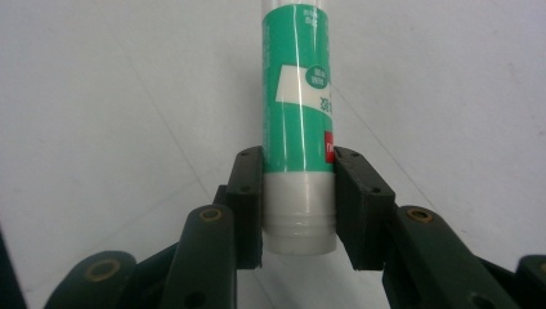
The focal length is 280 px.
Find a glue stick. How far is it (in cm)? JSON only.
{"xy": [298, 138], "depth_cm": 8.0}
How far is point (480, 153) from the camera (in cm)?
14.7
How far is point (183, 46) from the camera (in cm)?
17.6
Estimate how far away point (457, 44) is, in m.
0.163
